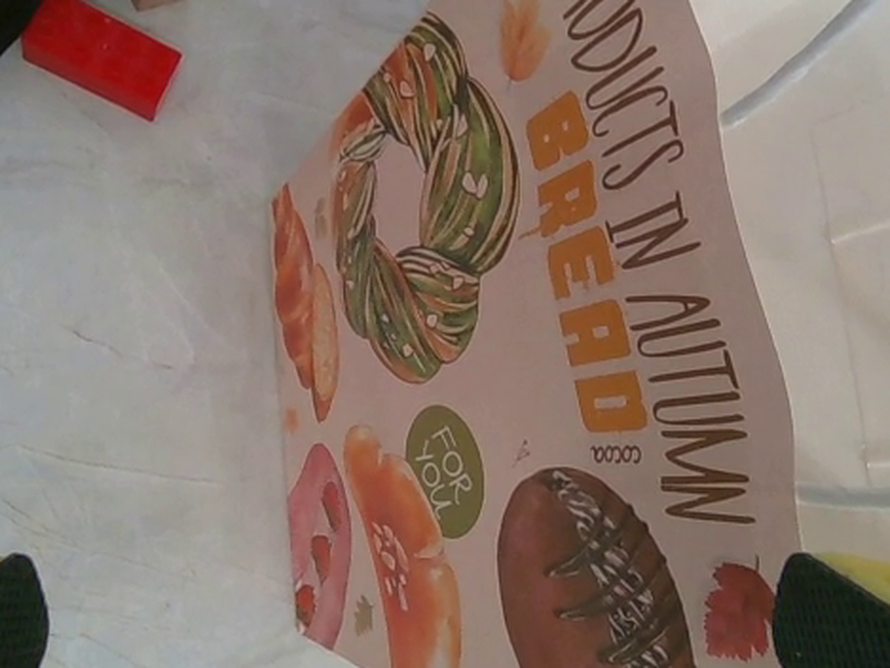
How far left/right must the TCP travel to sit in line with the red brick at (99, 52)?
=> Left: 5.5in.
Tell me whether the jaws would still fall short of the red brick at (99, 52) once pushed 5in along their axis. True or false?
=> True.
